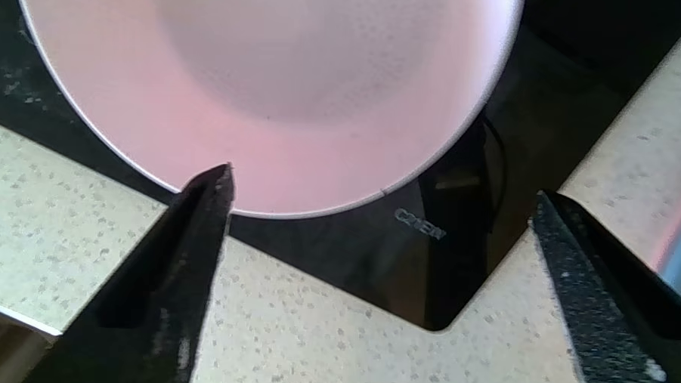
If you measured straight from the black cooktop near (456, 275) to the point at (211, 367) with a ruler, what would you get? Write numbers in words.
Twelve centimetres.
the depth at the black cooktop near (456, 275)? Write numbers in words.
Twenty centimetres.
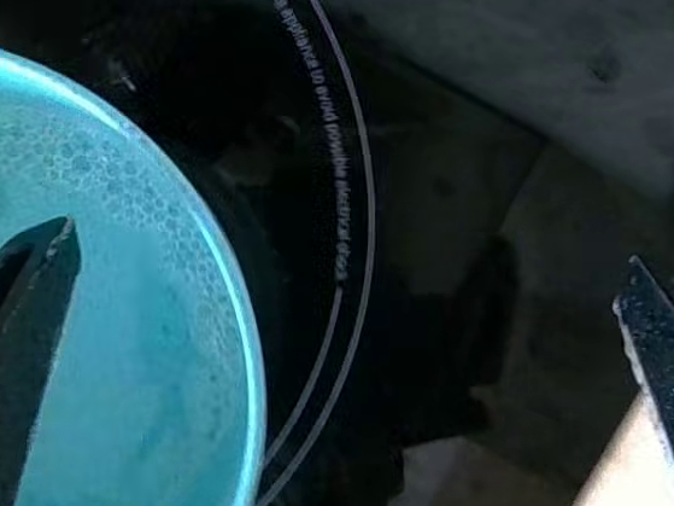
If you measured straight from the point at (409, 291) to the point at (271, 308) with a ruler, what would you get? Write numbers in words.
Three centimetres.
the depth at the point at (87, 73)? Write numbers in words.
Seventeen centimetres.
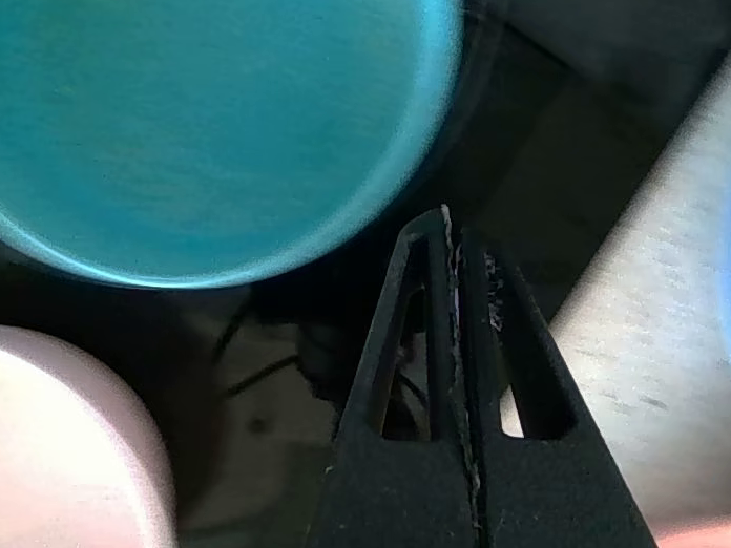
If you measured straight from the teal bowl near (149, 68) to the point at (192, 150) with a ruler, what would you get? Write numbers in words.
Two centimetres.
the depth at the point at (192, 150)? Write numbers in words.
Eighteen centimetres.
